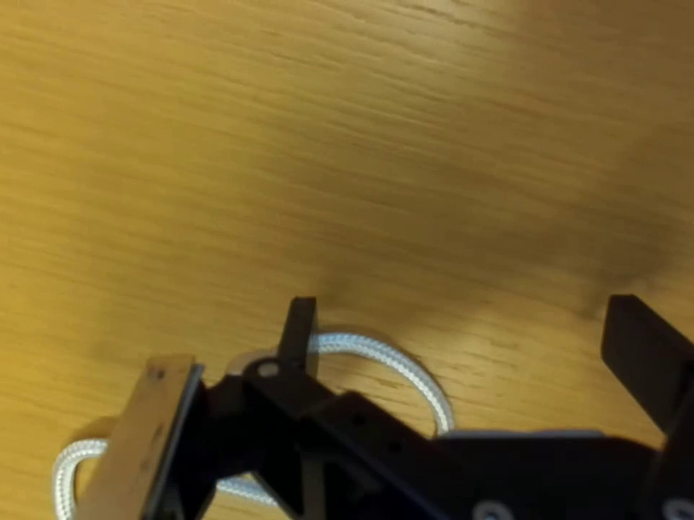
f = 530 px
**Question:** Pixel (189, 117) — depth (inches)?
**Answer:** 6.6 inches.

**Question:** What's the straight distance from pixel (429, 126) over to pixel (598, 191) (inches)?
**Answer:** 2.3 inches.

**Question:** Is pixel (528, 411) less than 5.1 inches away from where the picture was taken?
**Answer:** No.

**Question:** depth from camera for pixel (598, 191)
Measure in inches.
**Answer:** 6.5 inches.

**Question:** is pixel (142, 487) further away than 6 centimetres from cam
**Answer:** Yes.

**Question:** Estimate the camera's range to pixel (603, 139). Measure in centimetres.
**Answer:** 16.3 centimetres.

